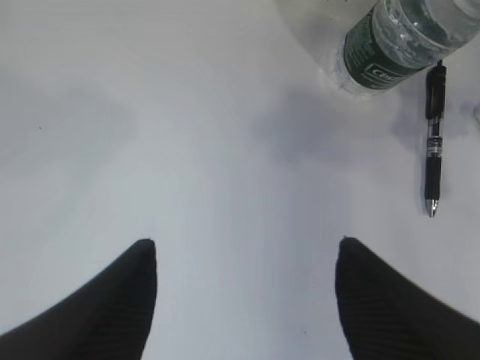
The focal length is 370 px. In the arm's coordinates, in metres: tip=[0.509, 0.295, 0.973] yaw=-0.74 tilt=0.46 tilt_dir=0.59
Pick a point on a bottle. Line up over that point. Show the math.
Bottle: pixel (403, 35)
Spot straight below the gripper: (216, 221)
Gap right in the picture ≈ 0.113 m
Gap up in the picture ≈ 0.127 m
Picture right, in the arm's axes = (cos(yaw), sin(yaw)) = (cos(-0.74), sin(-0.74)) = (0.738, -0.674)
Picture up, in the arm's axes = (-sin(yaw), cos(yaw)) = (0.674, 0.738)
Move = gap right × picture right + gap up × picture up = 0.113 × (0.738, -0.674) + 0.127 × (0.674, 0.738) = (0.169, 0.018) m
Target = tip + move = (0.509, 0.295) + (0.169, 0.018) = (0.678, 0.313) m
Distance to move = √(0.169² + 0.018²) = 0.170 m
Lined up to begin with (within 0.02 m)? 0.170 ≥ 0.02, so no
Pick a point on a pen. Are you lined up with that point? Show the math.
Pen: pixel (437, 75)
Spot straight below the gripper: (216, 221)
Gap right in the picture ≈ 0.200 m
Gap up in the picture ≈ 0.135 m
Picture right, in the arm's axes = (cos(yaw), sin(yaw)) = (cos(-0.74), sin(-0.74)) = (0.738, -0.674)
Picture up, in the arm's axes = (-sin(yaw), cos(yaw)) = (0.674, 0.738)
Move = gap right × picture right + gap up × picture up = 0.200 × (0.738, -0.674) + 0.135 × (0.674, 0.738) = (0.239, -0.035) m
Target = tip + move = (0.509, 0.295) + (0.239, -0.035) = (0.748, 0.260) m
Distance to move = √(0.239² + (-0.035)²) = 0.242 m
Lined up (within 0.02 m)? 0.242 ≥ 0.02, so no
